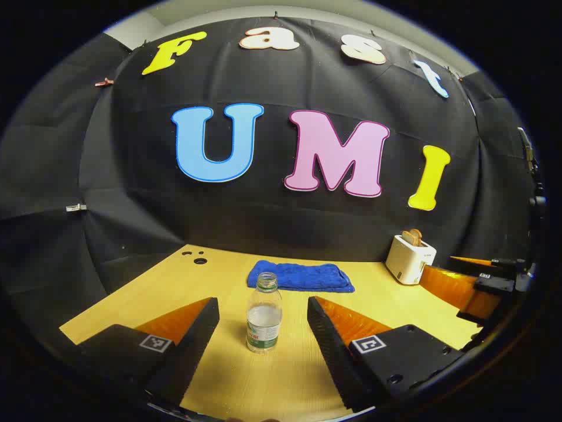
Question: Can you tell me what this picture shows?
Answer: A robot gripper's fingers reach over a wooden table holding a bottle, a blue towel and a white toaster, with colourful letters spelling "Fast UMI" on a black cloth behind.

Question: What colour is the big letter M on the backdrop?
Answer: Pink

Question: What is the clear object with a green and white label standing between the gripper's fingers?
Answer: Bottle

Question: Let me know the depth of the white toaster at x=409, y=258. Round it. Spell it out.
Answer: fifty-nine centimetres

